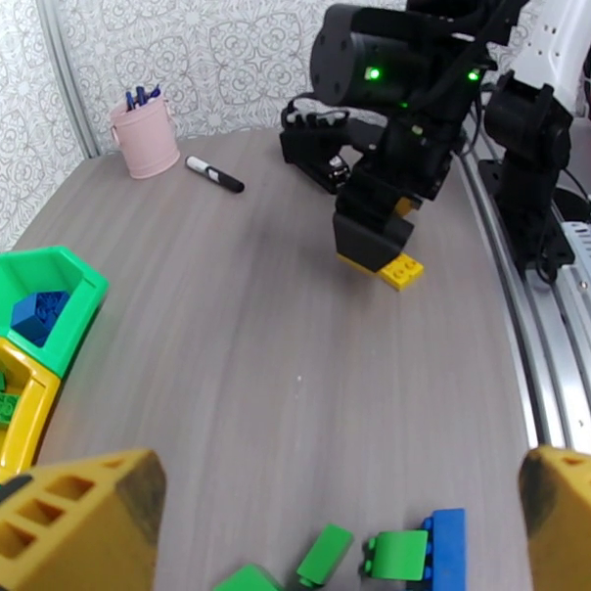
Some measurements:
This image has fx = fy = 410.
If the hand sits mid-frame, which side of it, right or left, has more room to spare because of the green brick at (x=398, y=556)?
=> left
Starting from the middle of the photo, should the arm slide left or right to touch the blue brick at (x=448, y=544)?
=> right
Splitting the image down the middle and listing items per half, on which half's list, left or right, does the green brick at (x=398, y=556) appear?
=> right
